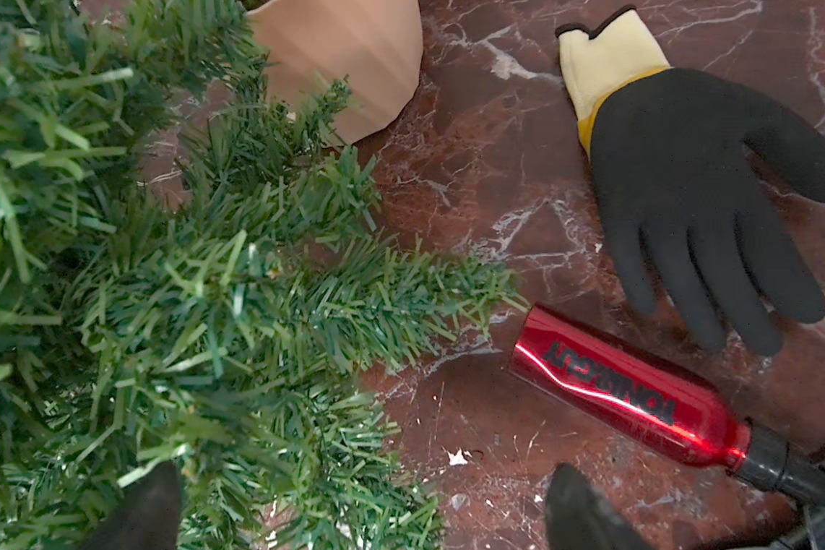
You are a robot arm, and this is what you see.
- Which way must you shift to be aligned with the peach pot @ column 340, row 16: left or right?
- Left.
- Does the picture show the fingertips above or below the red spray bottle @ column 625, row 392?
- Below.
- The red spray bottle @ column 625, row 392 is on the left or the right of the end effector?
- Right.
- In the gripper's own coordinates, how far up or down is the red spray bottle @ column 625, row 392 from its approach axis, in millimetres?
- Down by 118 mm.
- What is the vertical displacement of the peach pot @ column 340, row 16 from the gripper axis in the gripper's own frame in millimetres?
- Up by 51 mm.
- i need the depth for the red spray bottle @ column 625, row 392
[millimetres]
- About 269 mm.
